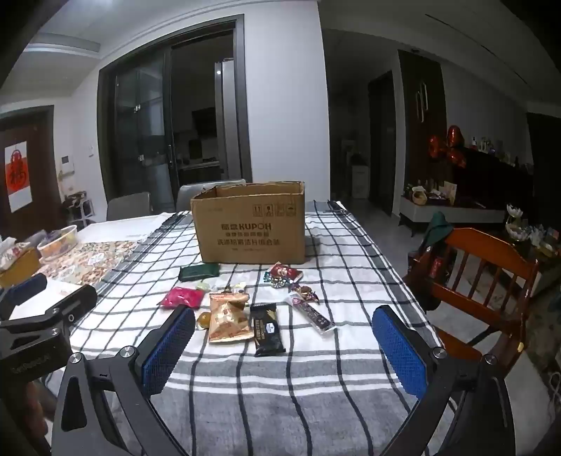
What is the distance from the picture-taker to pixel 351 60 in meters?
2.332

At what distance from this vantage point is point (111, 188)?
165.0cm

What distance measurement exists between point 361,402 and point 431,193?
2618 mm

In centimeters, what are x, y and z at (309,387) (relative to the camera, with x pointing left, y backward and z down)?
(-3.0, -20.8, 16.9)

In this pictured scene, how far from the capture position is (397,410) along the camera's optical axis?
0.159 m

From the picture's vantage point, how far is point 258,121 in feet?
4.617

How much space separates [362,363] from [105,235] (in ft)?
3.416

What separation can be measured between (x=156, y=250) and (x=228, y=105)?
1482 millimetres

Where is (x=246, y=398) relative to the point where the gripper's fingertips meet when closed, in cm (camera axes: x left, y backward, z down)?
(4.3, -6.7, 14.2)

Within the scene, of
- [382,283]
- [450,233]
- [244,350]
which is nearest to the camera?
[244,350]

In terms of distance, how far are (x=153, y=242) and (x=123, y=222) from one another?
0.470m

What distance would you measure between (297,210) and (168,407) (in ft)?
1.243

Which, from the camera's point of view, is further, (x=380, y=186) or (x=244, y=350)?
(x=380, y=186)

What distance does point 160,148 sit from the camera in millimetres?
1566

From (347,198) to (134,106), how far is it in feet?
11.219

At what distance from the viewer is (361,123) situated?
3232mm

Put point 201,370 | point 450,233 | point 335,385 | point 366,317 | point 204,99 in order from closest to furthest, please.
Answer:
point 335,385
point 201,370
point 366,317
point 450,233
point 204,99

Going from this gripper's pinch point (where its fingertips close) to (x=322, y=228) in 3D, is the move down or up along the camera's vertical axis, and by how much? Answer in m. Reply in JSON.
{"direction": "up", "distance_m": 0.076}

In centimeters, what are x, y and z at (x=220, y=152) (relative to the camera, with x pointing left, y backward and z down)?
(55.8, -174.5, -79.3)

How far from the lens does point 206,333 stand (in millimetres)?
288

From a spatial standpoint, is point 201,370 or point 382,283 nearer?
point 201,370

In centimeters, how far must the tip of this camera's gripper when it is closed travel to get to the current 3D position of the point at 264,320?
19.4

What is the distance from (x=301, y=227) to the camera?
417 mm

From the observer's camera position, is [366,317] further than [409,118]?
No

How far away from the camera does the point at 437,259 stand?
0.502 metres

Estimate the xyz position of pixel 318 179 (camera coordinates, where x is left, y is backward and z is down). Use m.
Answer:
(-0.269, -1.597, -0.476)

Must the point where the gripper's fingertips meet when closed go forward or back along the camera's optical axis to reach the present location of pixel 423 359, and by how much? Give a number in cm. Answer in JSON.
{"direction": "back", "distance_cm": 7.1}
